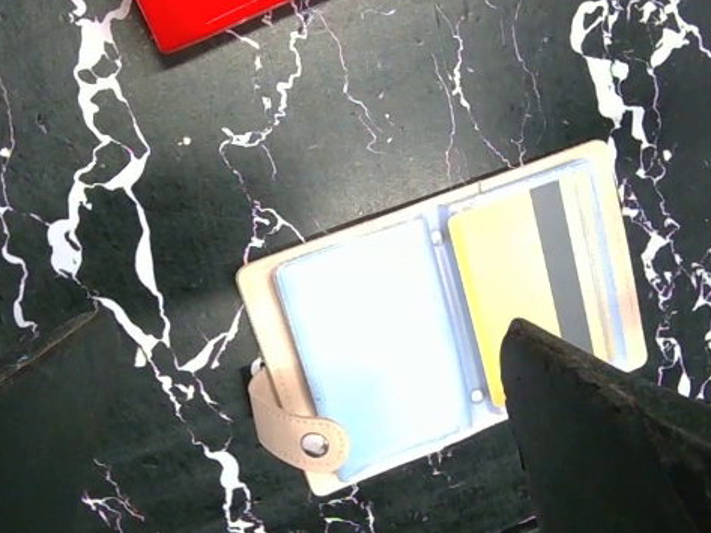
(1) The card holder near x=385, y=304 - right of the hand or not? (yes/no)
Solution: Yes
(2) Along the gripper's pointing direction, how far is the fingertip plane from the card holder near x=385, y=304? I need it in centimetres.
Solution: 6.4 centimetres
